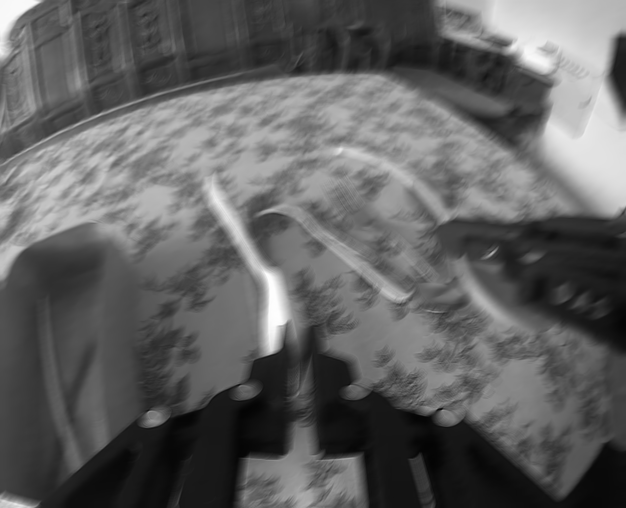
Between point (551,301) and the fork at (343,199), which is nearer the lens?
Point (551,301)

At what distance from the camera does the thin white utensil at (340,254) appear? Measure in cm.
Approx. 23.9 cm

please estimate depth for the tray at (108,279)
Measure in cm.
Approx. 15.9 cm

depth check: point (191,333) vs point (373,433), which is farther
Point (191,333)

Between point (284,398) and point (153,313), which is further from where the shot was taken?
Point (153,313)

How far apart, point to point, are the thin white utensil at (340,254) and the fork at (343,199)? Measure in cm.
Approx. 7.2 cm

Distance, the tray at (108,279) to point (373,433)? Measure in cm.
Approx. 18.0 cm

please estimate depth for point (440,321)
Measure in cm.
Approx. 19.9 cm

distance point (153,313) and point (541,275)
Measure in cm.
Approx. 23.3 cm

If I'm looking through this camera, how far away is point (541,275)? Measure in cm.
Approx. 7.6 cm

